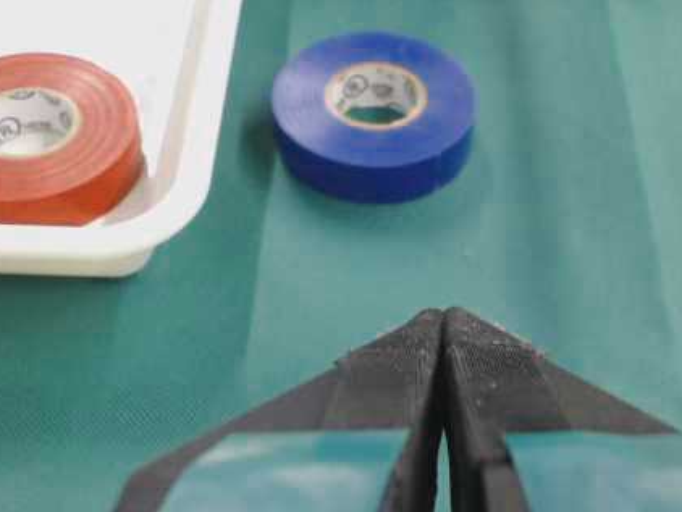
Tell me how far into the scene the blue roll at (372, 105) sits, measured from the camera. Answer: 39.5 centimeters.
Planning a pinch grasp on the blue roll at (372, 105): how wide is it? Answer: 7.2 centimeters.
